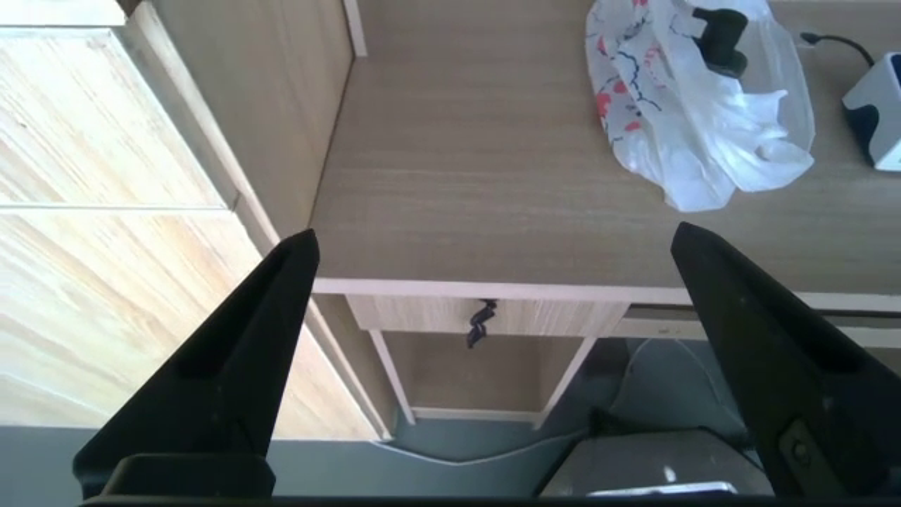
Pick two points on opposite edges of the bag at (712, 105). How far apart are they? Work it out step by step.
Physical size ~ 21.0 cm
Edge pixels: (597, 105), (810, 105)
Size in pixels = 810 - 597 = 213 px
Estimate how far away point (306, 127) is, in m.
0.419
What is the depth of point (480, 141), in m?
0.497
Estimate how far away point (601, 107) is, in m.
0.494
